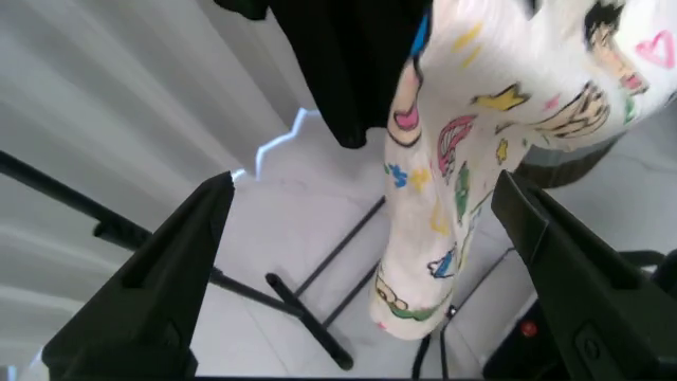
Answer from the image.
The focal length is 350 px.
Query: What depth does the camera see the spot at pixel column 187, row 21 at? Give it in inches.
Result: 38.0 inches from the camera.
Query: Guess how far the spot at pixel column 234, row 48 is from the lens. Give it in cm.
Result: It's roughly 109.3 centimetres from the lens.
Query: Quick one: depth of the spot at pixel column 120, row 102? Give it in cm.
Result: That's 97.6 centimetres.
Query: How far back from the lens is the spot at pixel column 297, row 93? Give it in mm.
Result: Estimated at 1372 millimetres.
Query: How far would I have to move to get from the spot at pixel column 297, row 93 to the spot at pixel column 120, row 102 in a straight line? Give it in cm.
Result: ~62.6 centimetres
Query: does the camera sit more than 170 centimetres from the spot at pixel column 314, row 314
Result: No
